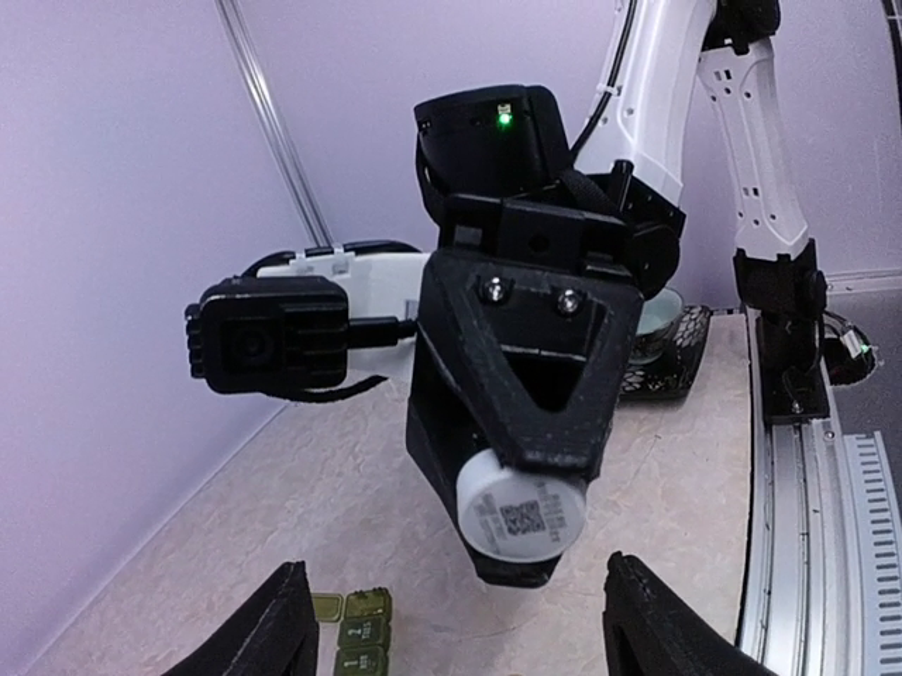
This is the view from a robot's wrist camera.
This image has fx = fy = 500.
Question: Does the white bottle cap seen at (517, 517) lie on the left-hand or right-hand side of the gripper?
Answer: My answer: right.

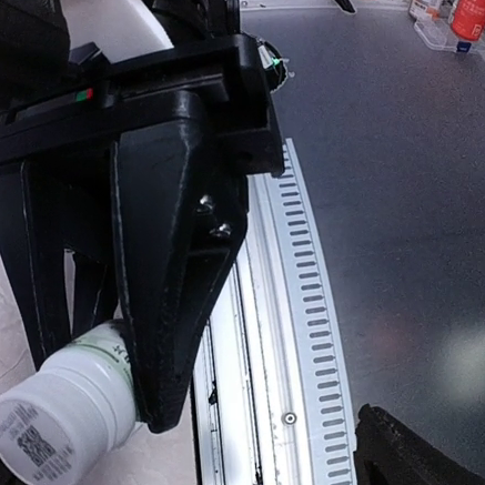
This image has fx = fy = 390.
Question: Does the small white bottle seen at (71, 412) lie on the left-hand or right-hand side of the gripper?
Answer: My answer: left.

